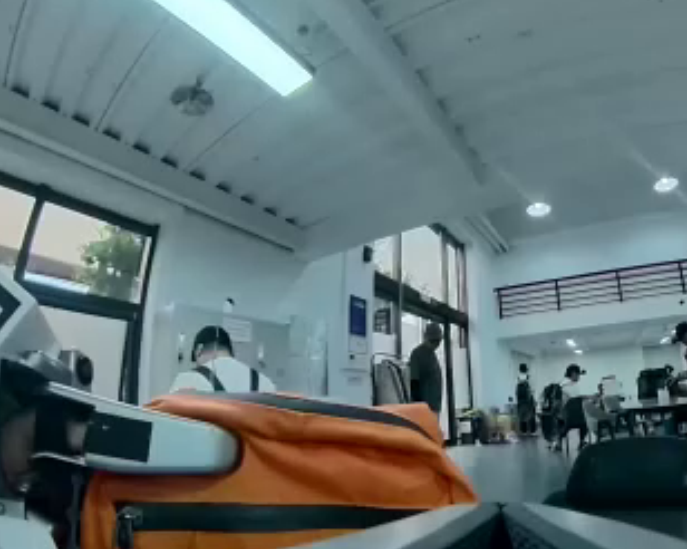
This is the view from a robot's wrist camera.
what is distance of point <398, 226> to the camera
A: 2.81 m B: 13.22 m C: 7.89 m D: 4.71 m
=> A: 2.81 m
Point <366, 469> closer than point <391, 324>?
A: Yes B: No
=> A: Yes
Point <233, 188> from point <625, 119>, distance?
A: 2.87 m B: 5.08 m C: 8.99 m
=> A: 2.87 m
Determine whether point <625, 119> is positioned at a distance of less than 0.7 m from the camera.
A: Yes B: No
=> B: No
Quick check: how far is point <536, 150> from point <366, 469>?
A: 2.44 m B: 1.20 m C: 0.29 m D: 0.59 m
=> A: 2.44 m
